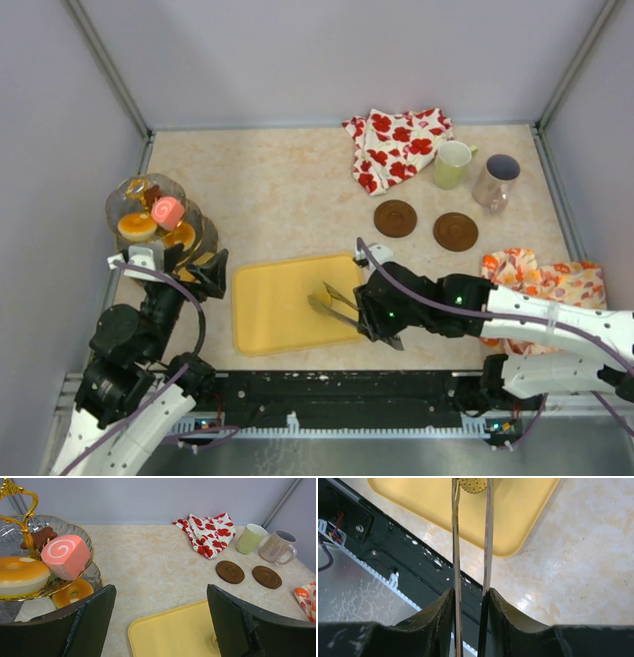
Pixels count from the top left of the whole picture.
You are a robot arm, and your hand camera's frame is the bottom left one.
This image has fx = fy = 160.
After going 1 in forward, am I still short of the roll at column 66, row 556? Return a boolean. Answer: True
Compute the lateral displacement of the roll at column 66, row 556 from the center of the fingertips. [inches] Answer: 4.8 in to the left, roughly.
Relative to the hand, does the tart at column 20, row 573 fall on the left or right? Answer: Looks like left.
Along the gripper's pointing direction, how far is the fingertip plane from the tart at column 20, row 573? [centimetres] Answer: The tart at column 20, row 573: 3.0 cm.
